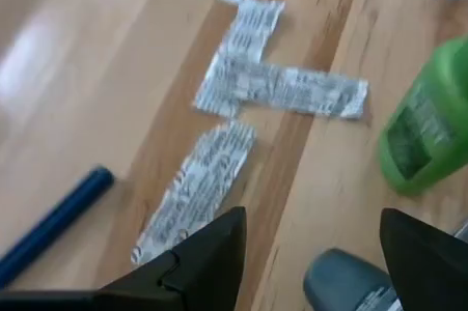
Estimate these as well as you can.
[request] fingertips to the small green bottle under 100 millimetres? Yes or no?
[reply] yes
